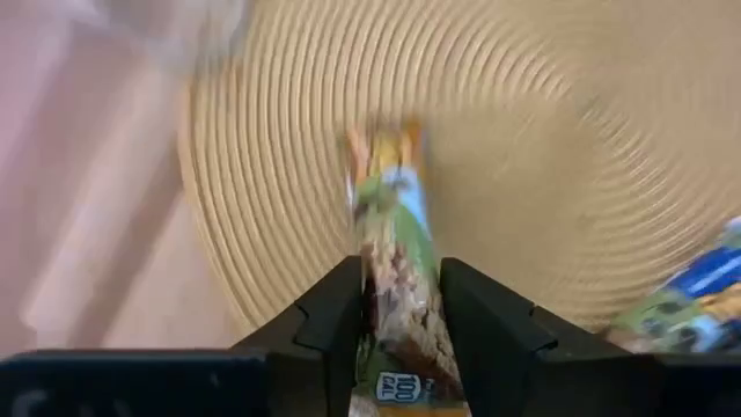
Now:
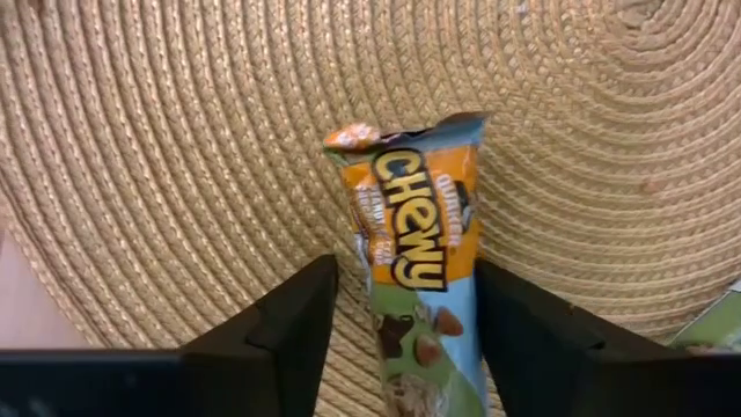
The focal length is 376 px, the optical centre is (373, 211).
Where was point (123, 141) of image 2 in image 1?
[264, 147]
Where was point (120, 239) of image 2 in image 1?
[248, 203]
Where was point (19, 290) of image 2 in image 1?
[182, 225]
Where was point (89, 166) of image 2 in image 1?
[242, 158]
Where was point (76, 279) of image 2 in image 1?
[217, 224]
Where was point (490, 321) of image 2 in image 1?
on the gripper
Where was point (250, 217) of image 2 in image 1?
[327, 201]
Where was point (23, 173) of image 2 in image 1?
[207, 157]
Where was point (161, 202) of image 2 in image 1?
[277, 184]
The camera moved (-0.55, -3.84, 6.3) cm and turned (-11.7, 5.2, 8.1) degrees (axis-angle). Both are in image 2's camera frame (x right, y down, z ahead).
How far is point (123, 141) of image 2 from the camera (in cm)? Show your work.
Same point in image 1: (264, 147)
Lens distortion: small
Without the rotation = (264, 147) rotated by (11.7, -5.2, -8.1) degrees = (204, 81)
Disparity in x = 204 - 123 = 81 px
Pixels from centre = 204 - 373 = -169 px
Depth = (focal length × move right - pixels from centre × move ahead) / disparity = (376 × (-0.55) - (-169) × 6.3) / 81 = (-206.8 - (-1064.7)) / 81 = 857.9 / 81 = 10.6 cm
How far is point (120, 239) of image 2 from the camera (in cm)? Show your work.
Same point in image 1: (248, 203)
Lens distortion: small
Without the rotation = (248, 203) rotated by (11.7, -5.2, -8.1) degrees = (200, 145)
Disparity in y = 145 - 239 = -94 px
Pixels from centre = 145 - 211 = -66 px
Depth = (focal length × move down - pixels from centre × move ahead) / disparity = (376 × (-3.84) - (-66) × 6.3) / (-94) = (-1443.84 - (-415.8)) / (-94) = -1028.04 / (-94) = 10.9 cm
